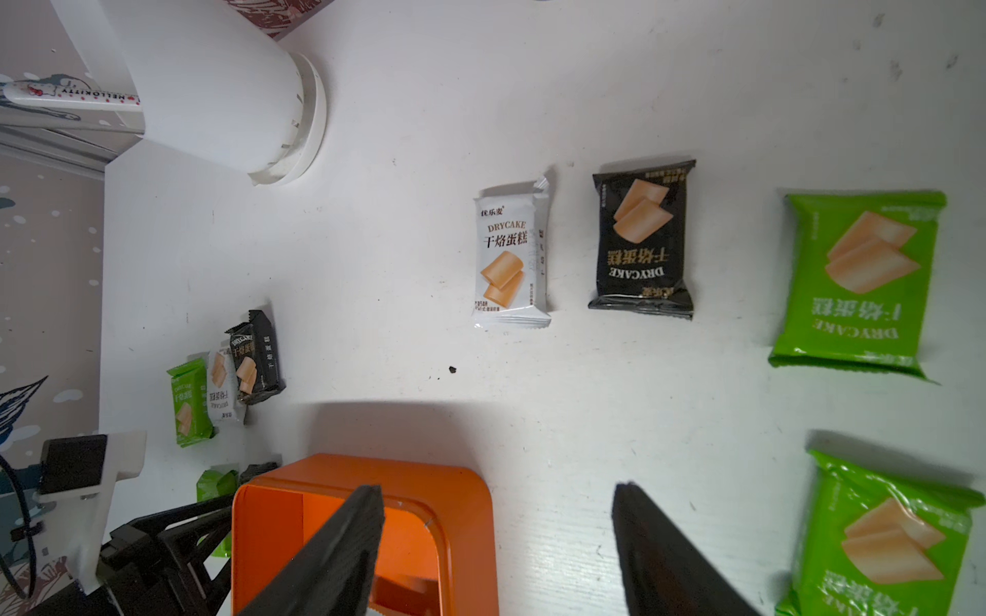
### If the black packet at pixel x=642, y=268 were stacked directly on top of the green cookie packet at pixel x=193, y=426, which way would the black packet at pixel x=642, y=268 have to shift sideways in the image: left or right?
Left

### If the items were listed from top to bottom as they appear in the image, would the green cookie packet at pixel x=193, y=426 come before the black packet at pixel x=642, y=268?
No

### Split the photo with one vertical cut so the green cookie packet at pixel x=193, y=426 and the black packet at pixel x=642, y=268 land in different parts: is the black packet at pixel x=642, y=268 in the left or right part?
Right

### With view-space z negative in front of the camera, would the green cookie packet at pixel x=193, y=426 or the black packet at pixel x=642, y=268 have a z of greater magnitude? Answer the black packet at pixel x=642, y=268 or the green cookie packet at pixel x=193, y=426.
The green cookie packet

